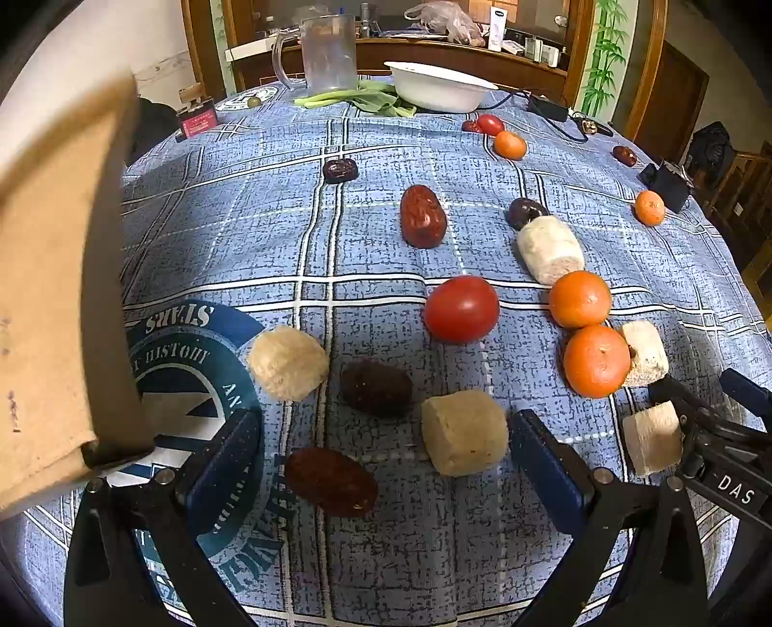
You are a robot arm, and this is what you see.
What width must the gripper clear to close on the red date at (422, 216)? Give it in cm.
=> About 2.5 centimeters, judging by the image.
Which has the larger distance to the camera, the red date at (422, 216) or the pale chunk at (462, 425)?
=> That would be the red date.
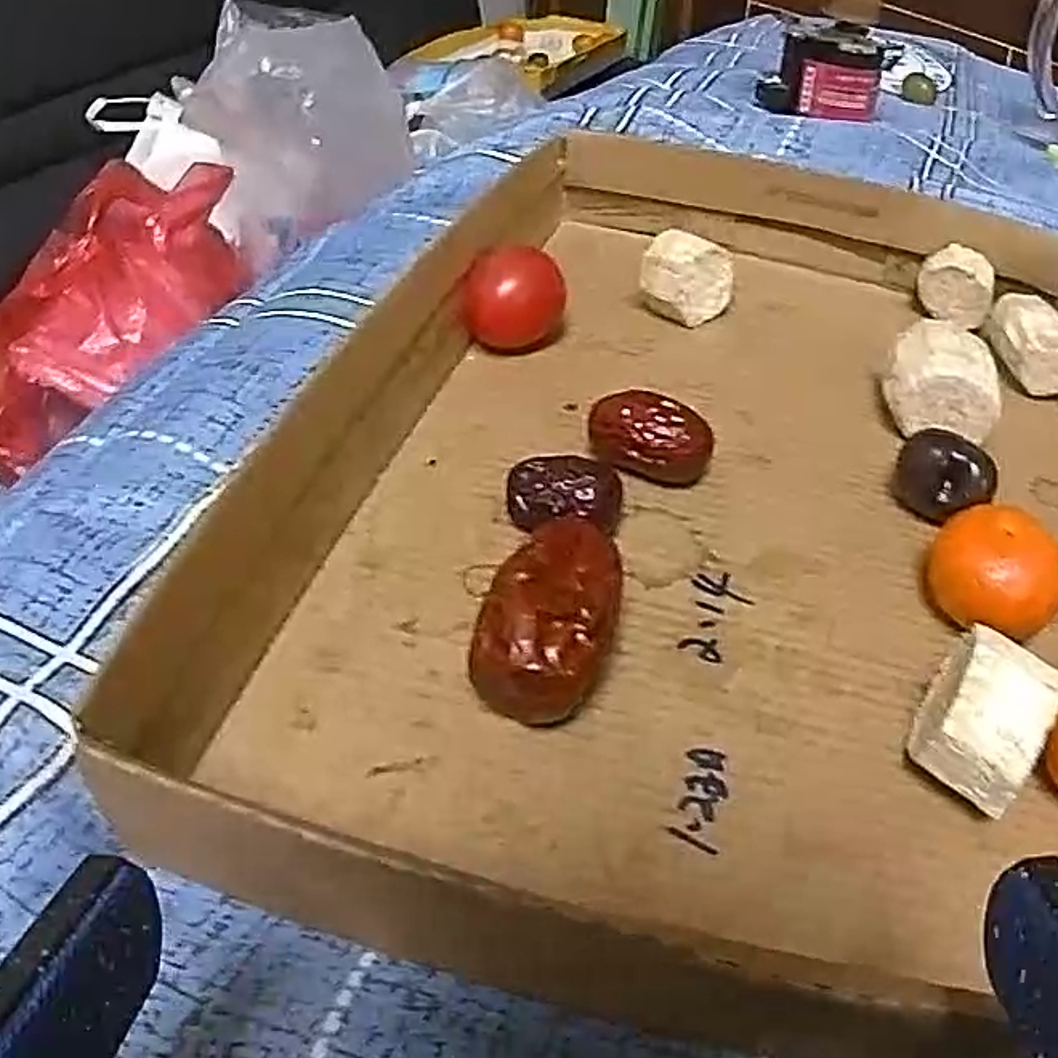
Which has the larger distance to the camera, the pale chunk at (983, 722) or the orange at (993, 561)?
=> That would be the orange.
